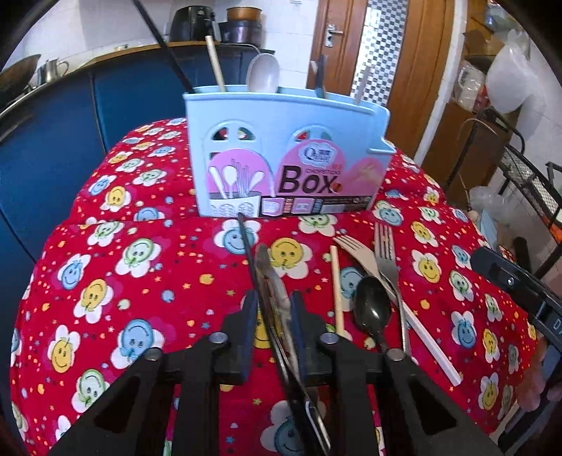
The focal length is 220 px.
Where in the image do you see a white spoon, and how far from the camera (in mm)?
(262, 74), 147 mm

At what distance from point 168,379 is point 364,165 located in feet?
0.67

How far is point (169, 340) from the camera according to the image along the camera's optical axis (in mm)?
114

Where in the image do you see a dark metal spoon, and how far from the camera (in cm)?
(372,312), 12.7 cm

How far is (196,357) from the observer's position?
0.215 ft

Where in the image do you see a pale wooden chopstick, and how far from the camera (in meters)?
(338,291), 0.146 meters

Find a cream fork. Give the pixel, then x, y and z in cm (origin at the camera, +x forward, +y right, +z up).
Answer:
(355, 249), at (17.1, 6.5, -0.8)

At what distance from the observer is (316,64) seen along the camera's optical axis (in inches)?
5.74

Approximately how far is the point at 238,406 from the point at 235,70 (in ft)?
4.20

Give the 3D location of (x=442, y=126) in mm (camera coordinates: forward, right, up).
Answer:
(881, 998, 689)

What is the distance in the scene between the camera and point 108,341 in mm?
102

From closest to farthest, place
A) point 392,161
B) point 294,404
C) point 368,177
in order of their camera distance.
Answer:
point 294,404, point 368,177, point 392,161

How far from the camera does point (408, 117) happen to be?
107.9cm

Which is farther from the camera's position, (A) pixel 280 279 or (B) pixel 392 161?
(B) pixel 392 161

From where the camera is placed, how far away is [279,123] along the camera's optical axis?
137 millimetres

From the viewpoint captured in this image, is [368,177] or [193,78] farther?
[193,78]

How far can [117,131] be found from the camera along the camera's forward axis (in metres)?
0.47

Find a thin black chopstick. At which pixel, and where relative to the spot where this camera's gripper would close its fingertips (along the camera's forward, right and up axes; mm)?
(248, 246), offset (37, -22, 30)

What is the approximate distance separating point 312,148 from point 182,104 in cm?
82.2

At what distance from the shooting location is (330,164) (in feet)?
0.55

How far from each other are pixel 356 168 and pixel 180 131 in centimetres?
31.5

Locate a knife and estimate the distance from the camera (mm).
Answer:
[278, 298], 138 mm

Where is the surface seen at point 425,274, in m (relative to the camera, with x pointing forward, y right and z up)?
(0.164, 0.137, -0.032)
